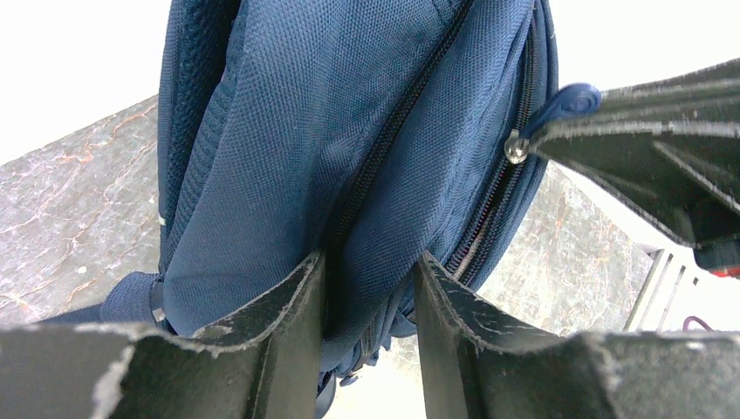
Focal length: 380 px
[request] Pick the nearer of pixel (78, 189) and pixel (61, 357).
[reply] Pixel (61, 357)
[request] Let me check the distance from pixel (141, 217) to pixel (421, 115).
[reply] 41.9 centimetres
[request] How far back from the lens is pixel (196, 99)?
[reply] 11.8 centimetres
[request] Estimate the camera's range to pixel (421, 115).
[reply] 12.0 centimetres
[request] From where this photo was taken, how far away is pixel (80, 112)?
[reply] 45.0 centimetres
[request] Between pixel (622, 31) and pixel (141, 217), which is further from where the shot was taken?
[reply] Pixel (622, 31)
